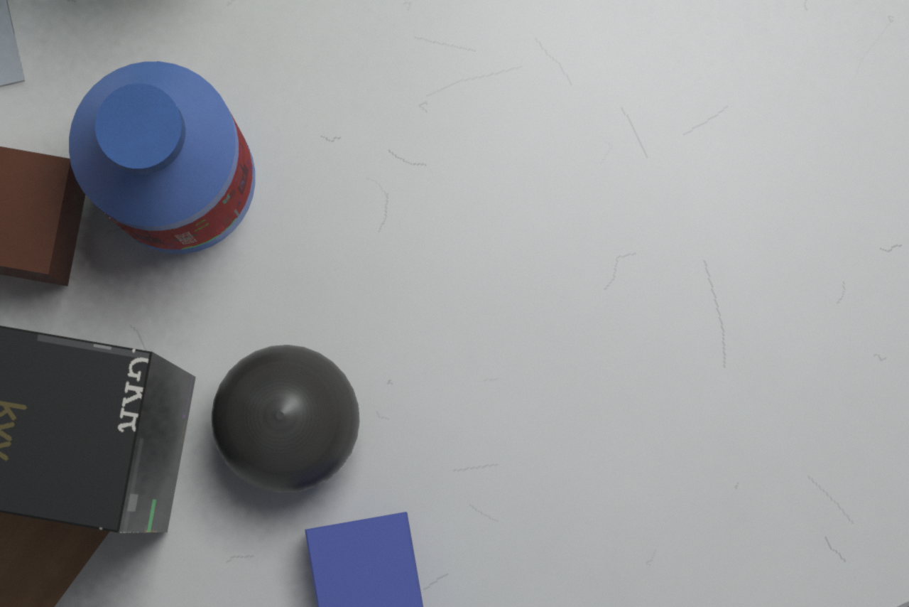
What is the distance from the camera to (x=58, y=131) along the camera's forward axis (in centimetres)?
93.6

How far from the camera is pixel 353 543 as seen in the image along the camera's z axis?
0.892 metres

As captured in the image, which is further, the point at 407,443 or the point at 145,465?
the point at 407,443

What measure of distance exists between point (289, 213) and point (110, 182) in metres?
0.114

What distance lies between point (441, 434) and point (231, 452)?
0.298ft

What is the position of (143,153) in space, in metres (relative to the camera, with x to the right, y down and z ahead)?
(-0.108, -0.052, 0.812)

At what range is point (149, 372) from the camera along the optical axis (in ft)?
2.606

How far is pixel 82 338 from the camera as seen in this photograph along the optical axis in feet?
3.046

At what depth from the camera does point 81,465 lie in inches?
31.06

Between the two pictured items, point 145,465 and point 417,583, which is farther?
point 417,583

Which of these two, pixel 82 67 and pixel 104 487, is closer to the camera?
pixel 104 487

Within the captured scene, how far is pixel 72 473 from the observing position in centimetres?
78.9

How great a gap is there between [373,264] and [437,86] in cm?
7.6

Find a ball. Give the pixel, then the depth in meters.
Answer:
[285, 419], 0.869 meters

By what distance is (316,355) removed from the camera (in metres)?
0.889

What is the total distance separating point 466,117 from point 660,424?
0.475ft

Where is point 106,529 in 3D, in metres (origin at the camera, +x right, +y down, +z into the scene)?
(-0.117, 0.076, 0.787)

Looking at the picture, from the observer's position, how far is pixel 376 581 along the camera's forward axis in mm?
891
